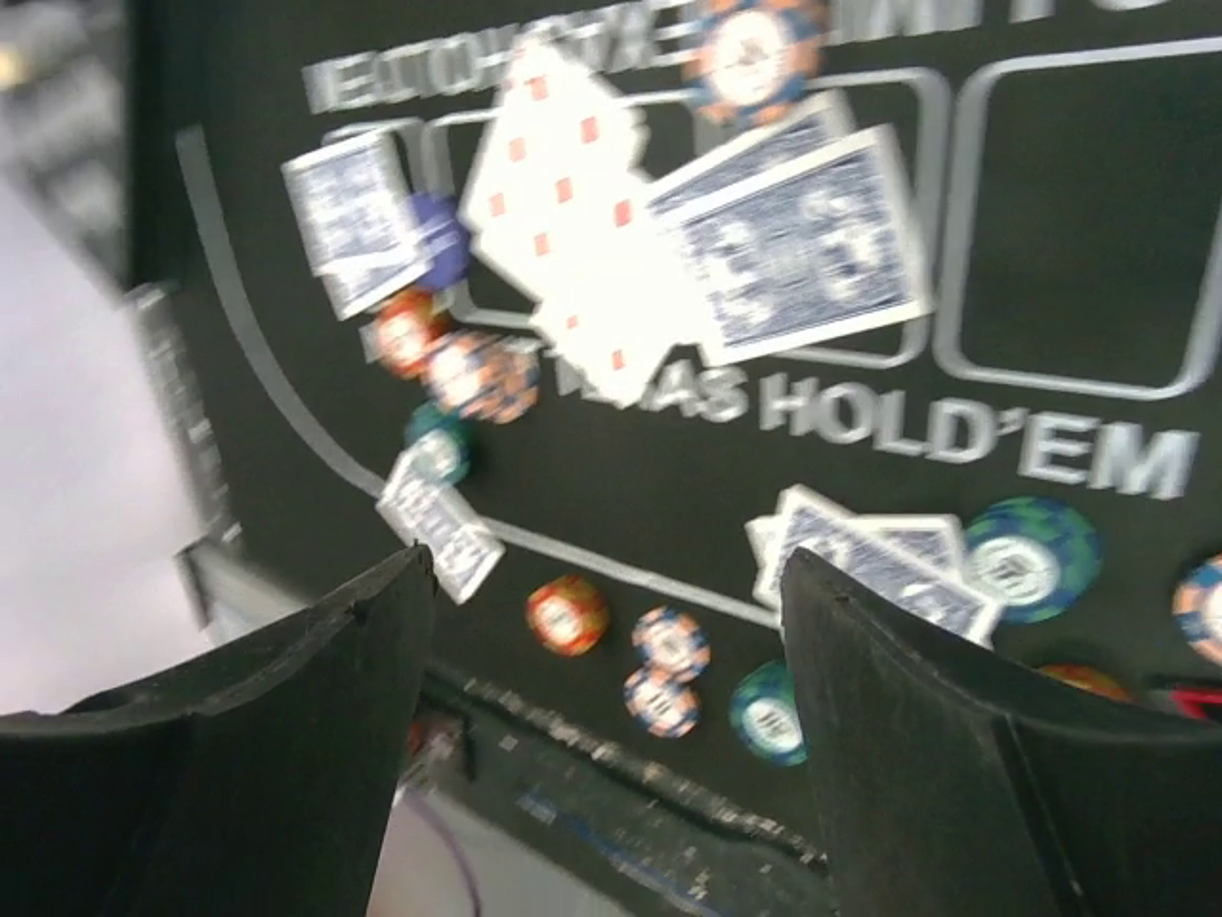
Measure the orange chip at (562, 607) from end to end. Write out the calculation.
True span: about 4.1 cm
Endpoints: (547, 584), (589, 648)
Span in pixels = sqrt((589 - 547)^2 + (648 - 584)^2) = 77 px
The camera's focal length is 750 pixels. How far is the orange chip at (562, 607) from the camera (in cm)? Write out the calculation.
Distance from the camera = focal length * true span / span in pixels = 750 * 4.1 / 77 = 39.9 cm
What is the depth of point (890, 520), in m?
0.283
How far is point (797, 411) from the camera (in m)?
0.293
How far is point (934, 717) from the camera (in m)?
0.079
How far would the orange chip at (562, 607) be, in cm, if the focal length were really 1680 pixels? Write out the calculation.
Distance from the camera = focal length * true span / span in pixels = 1680 * 4.1 / 77 = 89.5 cm
